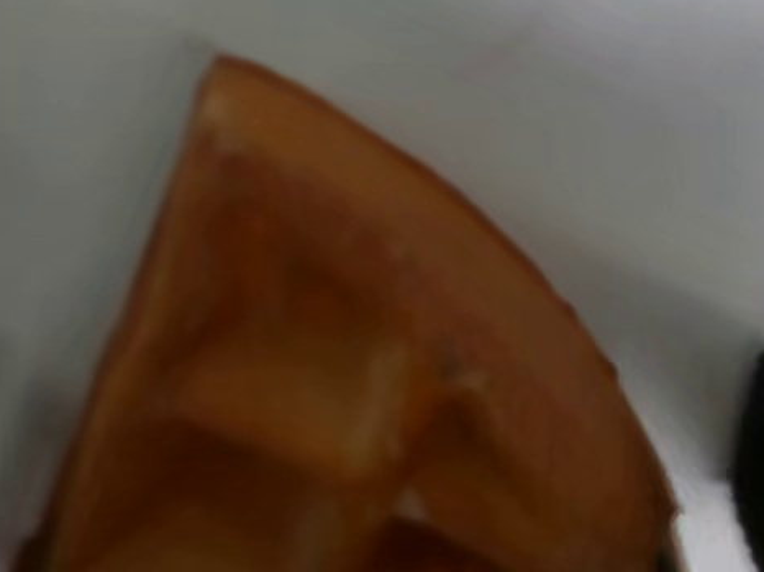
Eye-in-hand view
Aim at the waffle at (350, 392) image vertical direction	Up
